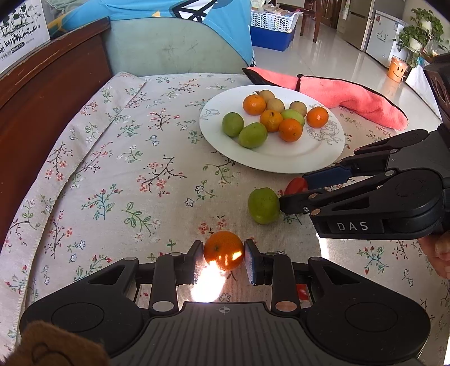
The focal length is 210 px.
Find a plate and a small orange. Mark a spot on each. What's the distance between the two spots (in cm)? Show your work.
Plate: pixel (319, 146), depth ≈ 24.8 cm
Small orange: pixel (253, 104), depth ≈ 27.6 cm
Gap in the image plane ≈ 10.4 cm
Depth gap = 27.6 - 24.8 = 2.8 cm
Straight-line distance = √(gap in the image plane² + depth gap²) = √(10.4² + 2.8²) = 10.8 cm
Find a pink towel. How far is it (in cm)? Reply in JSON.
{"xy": [333, 93], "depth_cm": 30.1}
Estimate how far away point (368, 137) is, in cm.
28.6
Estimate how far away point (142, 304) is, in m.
0.149
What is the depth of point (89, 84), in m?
0.295
